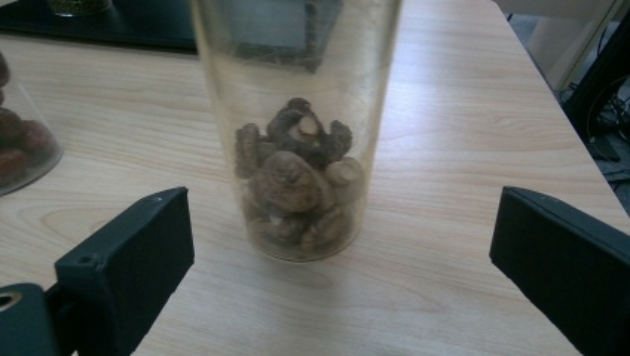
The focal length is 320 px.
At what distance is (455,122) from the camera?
0.772ft

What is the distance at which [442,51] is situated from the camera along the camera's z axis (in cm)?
32.3

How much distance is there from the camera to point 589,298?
0.065 m

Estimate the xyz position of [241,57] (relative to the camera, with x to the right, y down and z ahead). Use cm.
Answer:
(-2.1, -3.4, 9.2)

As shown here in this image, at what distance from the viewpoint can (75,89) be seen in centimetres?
26.4

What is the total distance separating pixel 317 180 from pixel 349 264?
0.175 feet

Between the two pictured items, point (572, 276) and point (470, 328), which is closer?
point (572, 276)

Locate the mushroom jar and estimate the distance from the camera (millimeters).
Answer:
(297, 140), 107 millimeters

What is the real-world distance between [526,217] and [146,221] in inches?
3.53

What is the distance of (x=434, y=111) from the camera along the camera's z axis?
24.4cm

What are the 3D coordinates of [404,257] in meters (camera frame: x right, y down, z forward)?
(0.043, 0.038, 0.154)

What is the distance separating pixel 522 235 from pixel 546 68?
2095 millimetres

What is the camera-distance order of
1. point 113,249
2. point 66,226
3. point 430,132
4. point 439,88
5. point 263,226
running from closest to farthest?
1. point 113,249
2. point 263,226
3. point 66,226
4. point 430,132
5. point 439,88

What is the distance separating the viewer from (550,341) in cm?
12.7

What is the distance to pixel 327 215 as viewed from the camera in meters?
0.135

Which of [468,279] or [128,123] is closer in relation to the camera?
[468,279]

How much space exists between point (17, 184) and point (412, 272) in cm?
21.9

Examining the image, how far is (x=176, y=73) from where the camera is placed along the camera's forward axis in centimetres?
28.5
